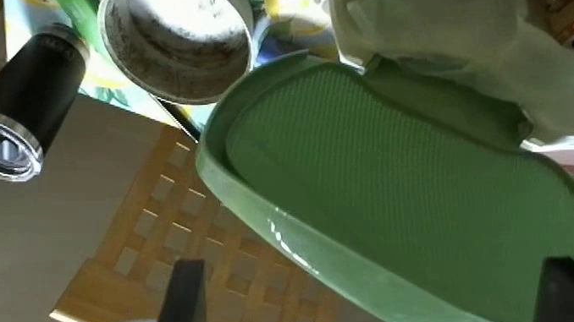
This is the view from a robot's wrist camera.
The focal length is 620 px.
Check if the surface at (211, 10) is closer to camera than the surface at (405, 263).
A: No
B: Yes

A

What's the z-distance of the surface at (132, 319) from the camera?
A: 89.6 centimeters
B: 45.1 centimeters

A

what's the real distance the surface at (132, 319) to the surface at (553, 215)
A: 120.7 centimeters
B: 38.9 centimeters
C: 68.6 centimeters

C

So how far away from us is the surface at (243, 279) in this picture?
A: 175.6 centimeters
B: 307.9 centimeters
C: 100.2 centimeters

C

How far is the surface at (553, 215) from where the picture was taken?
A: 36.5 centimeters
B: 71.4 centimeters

A

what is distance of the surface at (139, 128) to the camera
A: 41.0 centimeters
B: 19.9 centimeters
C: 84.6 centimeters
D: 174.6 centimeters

D

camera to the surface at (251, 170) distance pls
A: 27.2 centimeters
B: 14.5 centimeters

A

